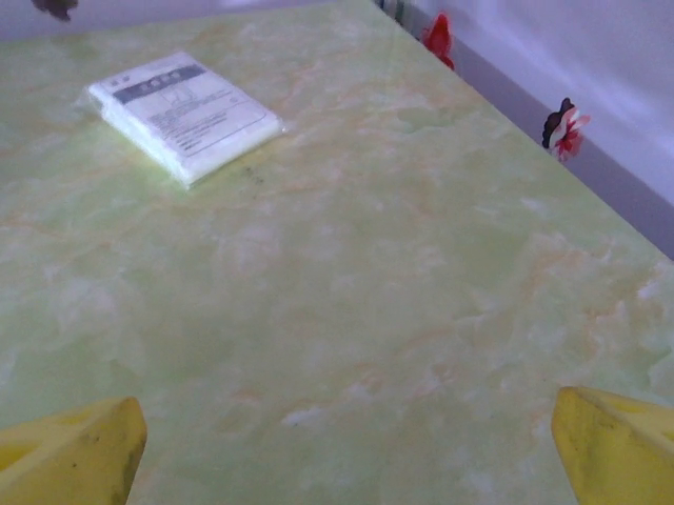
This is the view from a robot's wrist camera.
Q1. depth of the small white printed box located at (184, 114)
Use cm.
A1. 23.6 centimetres.

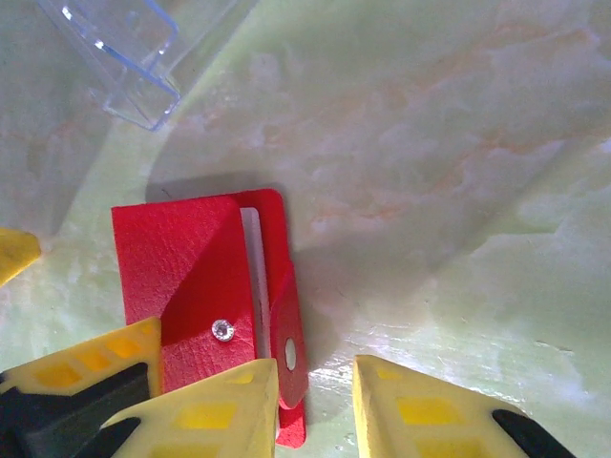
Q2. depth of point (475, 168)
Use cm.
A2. 12.4 centimetres.

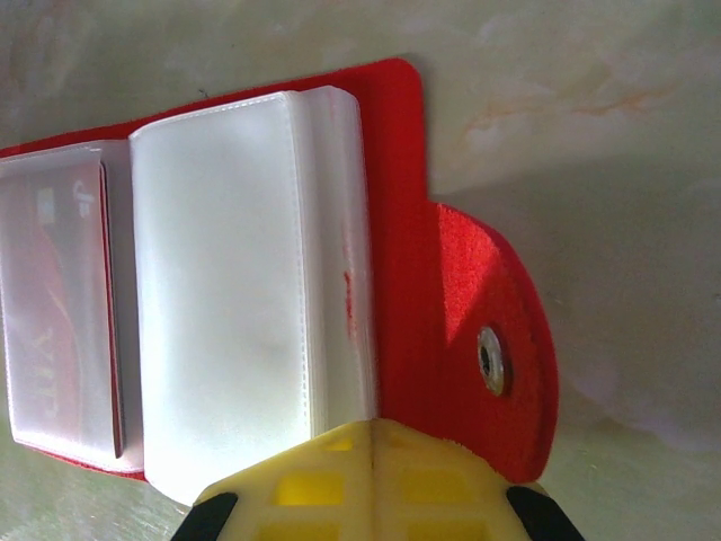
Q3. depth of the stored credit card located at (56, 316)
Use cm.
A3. 13.2 centimetres.

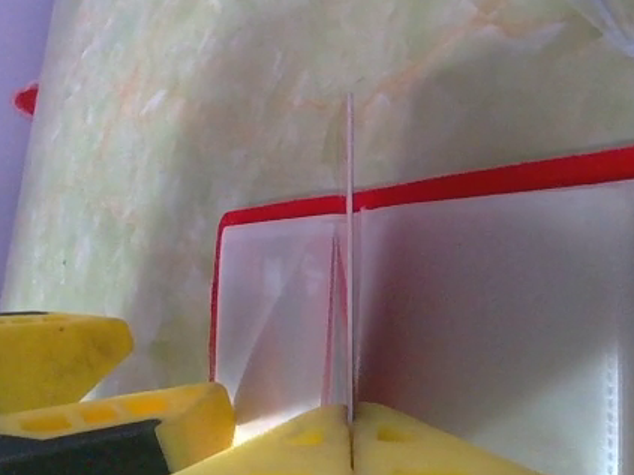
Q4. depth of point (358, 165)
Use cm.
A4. 15.7 centimetres.

